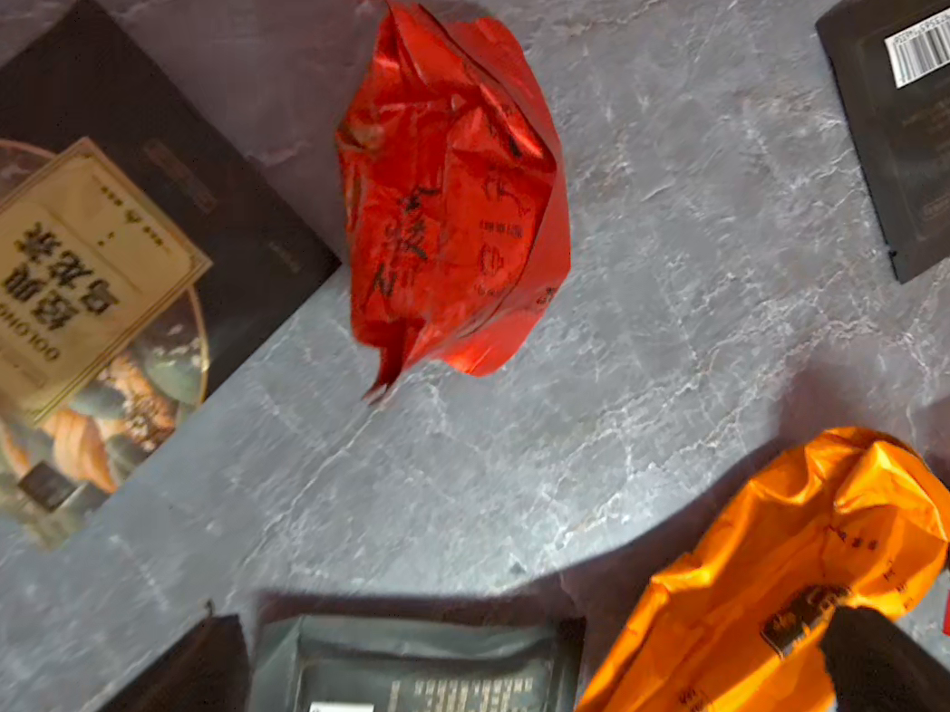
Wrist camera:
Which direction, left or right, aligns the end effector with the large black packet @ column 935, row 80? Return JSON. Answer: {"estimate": "right"}
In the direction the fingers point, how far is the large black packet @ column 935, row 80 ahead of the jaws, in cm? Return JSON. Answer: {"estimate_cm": 16.0}
